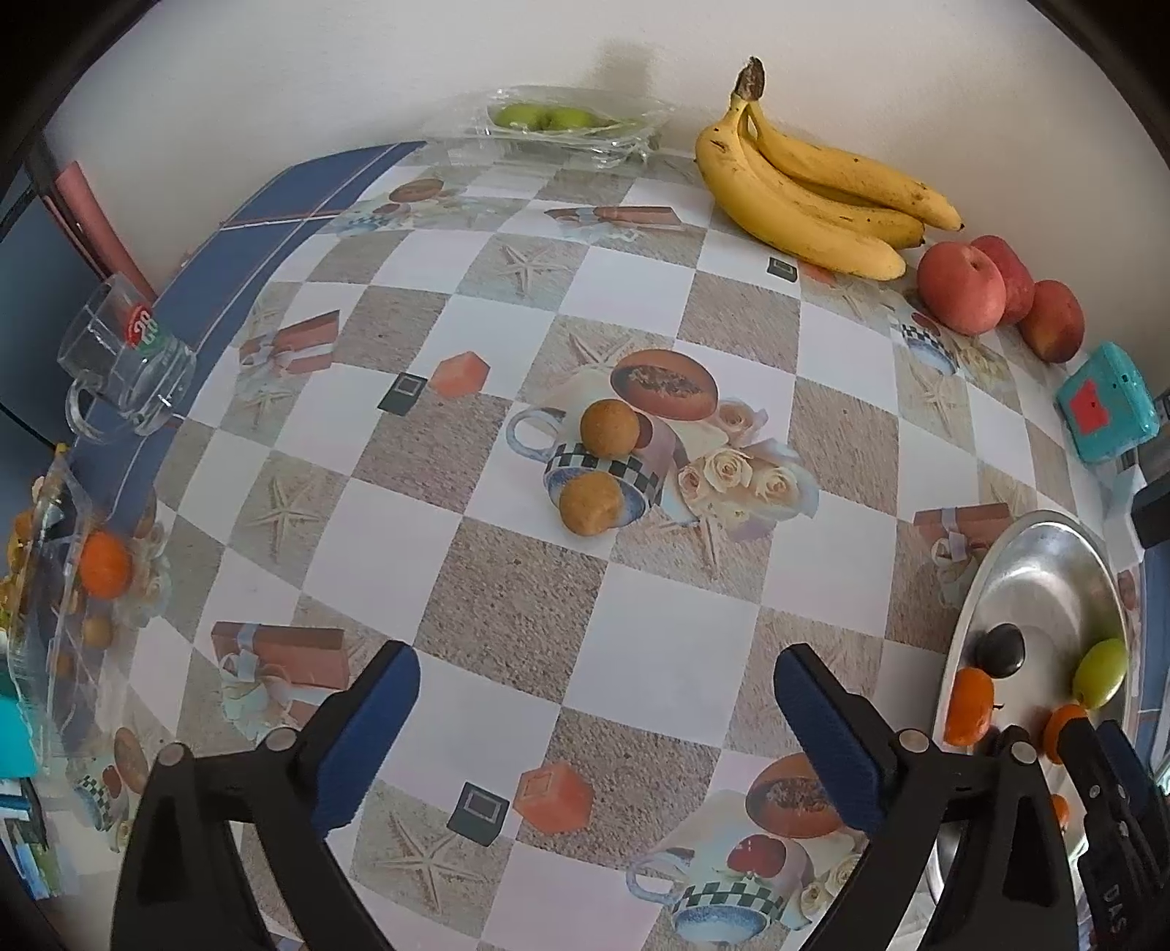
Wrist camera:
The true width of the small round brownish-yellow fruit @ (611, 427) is 2.5 centimetres.
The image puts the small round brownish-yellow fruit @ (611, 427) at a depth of 18.1 centimetres.
